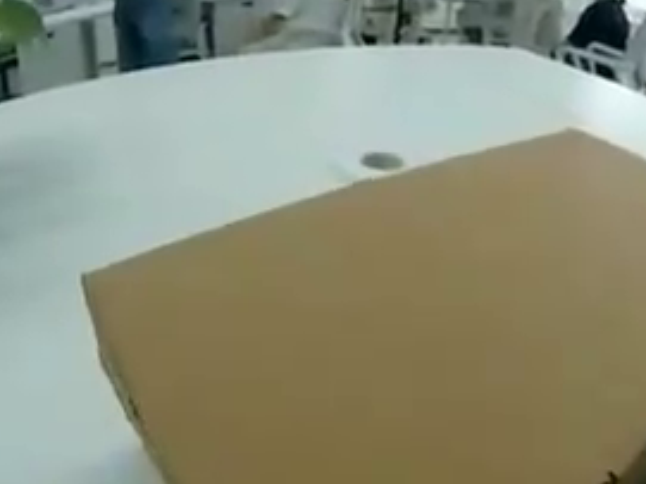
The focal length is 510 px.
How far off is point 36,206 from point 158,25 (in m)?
2.21

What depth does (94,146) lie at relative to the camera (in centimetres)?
53.1

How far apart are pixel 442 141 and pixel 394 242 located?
37.4 cm

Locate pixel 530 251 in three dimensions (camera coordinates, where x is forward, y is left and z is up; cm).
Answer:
(16.4, -7.1, -0.2)

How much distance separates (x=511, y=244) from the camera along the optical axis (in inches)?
6.58

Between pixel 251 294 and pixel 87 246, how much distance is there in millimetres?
257

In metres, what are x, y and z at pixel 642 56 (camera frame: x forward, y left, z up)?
(1.982, -1.504, 0.953)

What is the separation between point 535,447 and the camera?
3.88 inches

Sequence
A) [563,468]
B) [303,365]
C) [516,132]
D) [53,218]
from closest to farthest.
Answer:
[563,468], [303,365], [53,218], [516,132]

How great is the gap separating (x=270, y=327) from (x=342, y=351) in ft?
0.07

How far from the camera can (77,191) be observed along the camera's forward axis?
16.98 inches

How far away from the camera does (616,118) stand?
0.65 meters

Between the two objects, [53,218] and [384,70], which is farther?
[384,70]

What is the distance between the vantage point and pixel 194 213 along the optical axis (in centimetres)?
38.6

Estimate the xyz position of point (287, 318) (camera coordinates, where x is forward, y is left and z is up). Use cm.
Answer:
(13.7, 1.0, -2.1)

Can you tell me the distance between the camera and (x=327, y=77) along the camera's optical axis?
75.1 cm

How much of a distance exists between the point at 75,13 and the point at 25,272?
2984 mm

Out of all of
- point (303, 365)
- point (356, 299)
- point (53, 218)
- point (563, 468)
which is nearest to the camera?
point (563, 468)

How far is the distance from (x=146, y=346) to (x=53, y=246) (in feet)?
0.90

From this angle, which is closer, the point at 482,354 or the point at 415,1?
the point at 482,354

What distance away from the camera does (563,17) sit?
2.79 metres

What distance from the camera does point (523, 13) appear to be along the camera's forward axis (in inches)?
116.44
